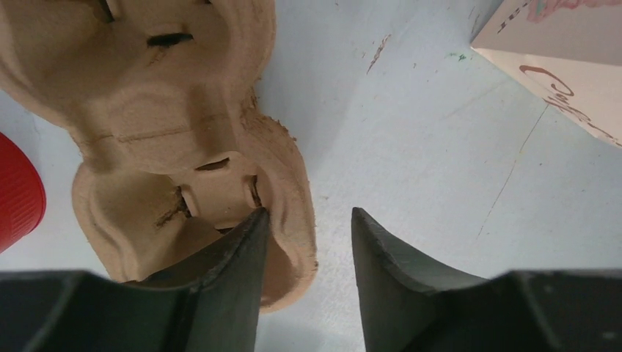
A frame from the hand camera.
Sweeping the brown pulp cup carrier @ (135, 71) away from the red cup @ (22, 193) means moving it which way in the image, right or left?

Right

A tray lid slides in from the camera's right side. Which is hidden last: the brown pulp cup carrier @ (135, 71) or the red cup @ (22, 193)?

The red cup

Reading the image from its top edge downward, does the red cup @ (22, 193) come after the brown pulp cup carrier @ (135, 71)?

Yes

